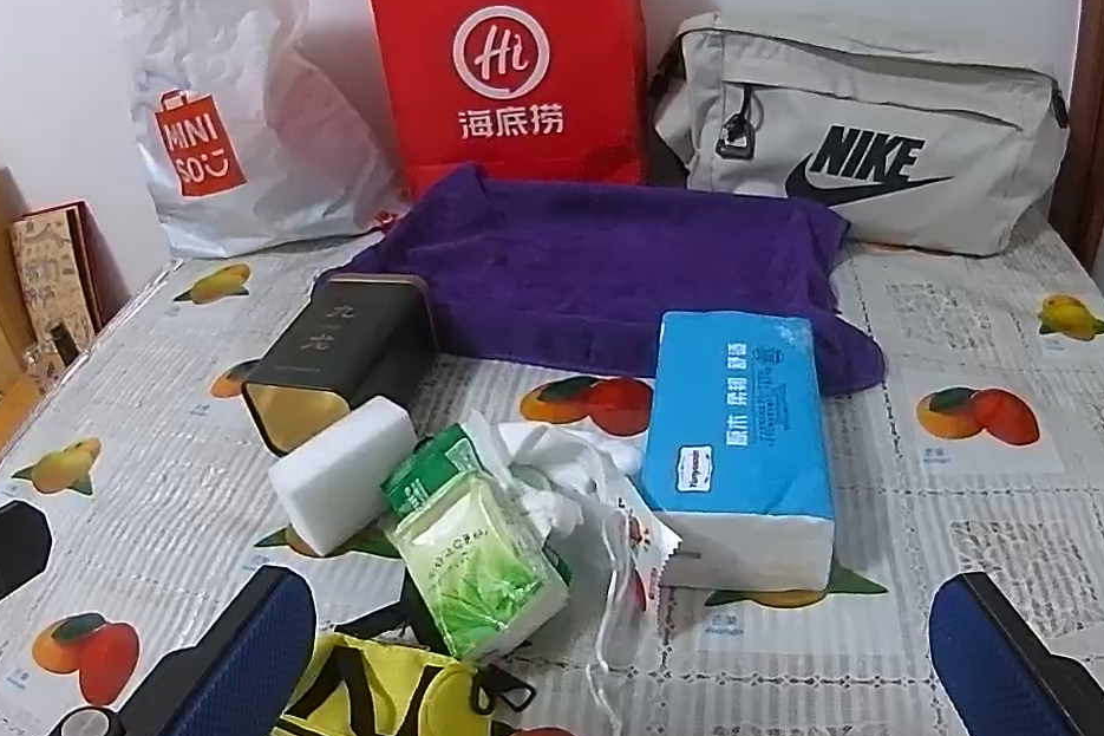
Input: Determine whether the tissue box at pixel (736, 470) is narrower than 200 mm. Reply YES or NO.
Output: YES.
